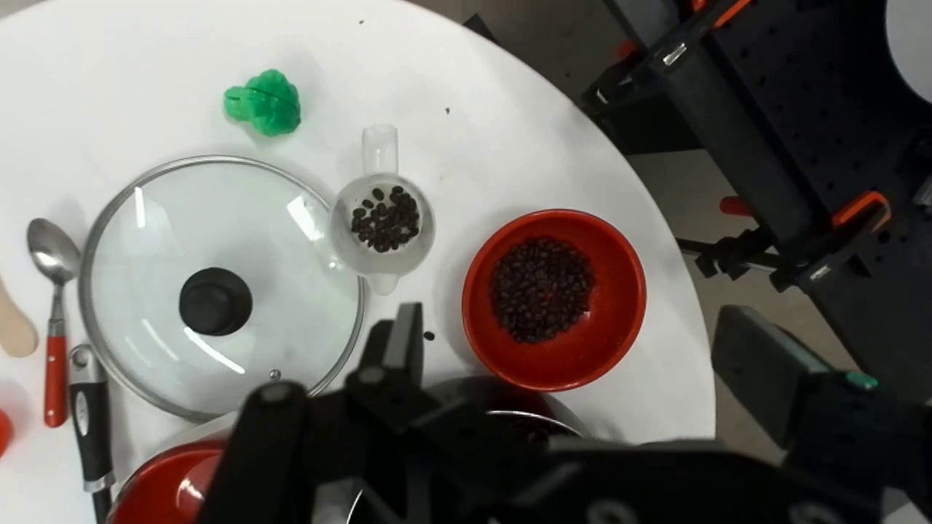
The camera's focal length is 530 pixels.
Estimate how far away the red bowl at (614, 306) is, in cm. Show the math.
Actual span ~ 17.0 cm
Edges: (462, 300), (646, 300)
Apparent span = 646 - 462 = 184 px
Depth = focal length * actual span / apparent span = 530 * 17.0 / 184 = 49.0 cm
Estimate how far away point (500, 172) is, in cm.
50.5
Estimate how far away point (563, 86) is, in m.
1.168
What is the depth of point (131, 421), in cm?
49.6
